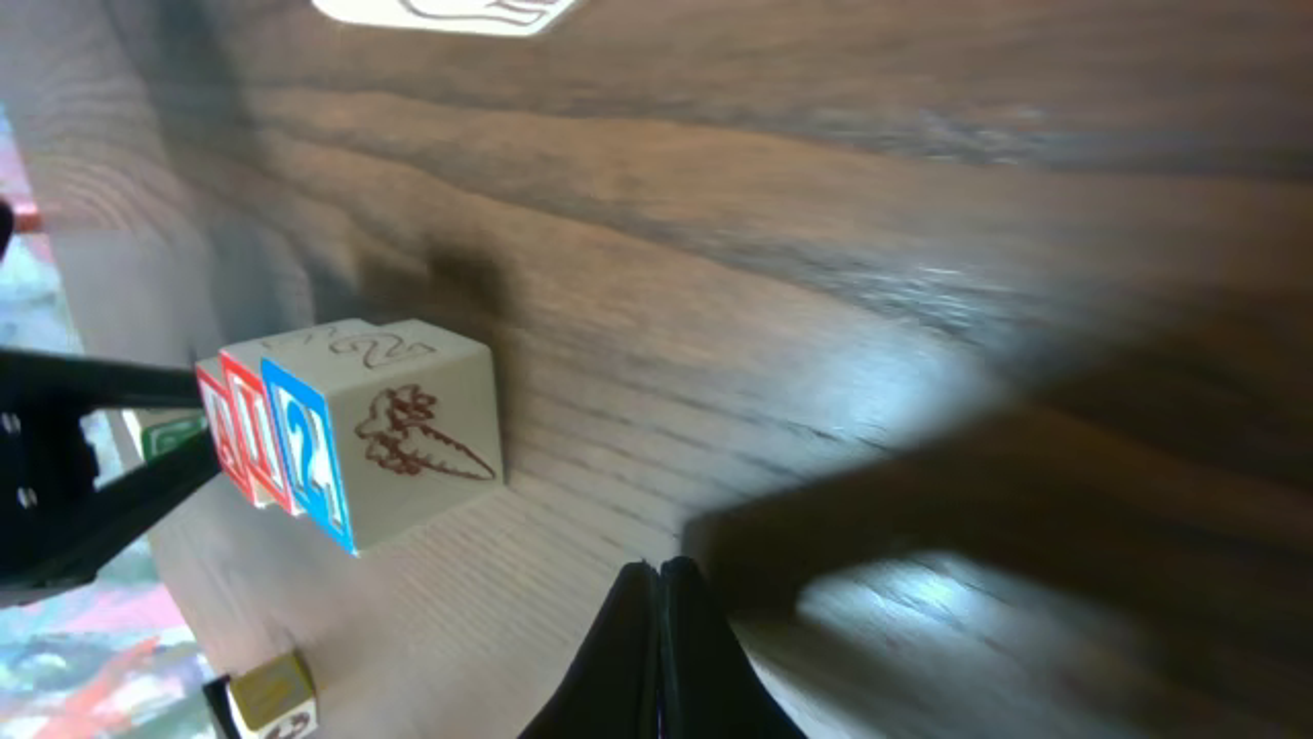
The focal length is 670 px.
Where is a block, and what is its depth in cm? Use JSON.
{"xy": [380, 397], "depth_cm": 10.5}
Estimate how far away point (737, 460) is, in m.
0.083
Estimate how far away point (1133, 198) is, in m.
0.049
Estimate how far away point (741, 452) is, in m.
0.083
